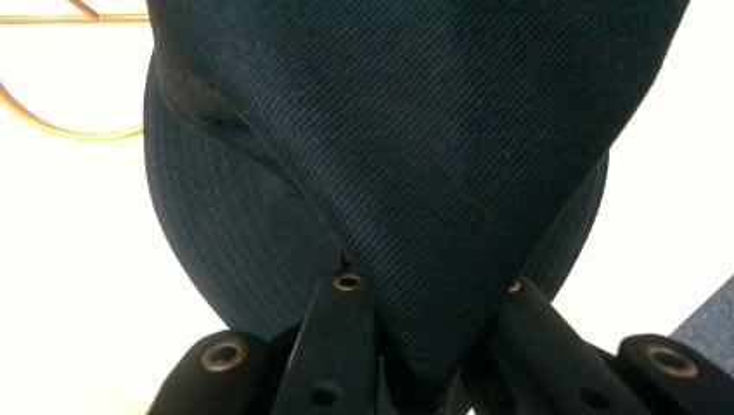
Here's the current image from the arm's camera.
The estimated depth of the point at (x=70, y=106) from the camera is 24.6 cm.
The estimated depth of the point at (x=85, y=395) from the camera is 24.3 cm.
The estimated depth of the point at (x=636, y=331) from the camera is 25.1 cm.
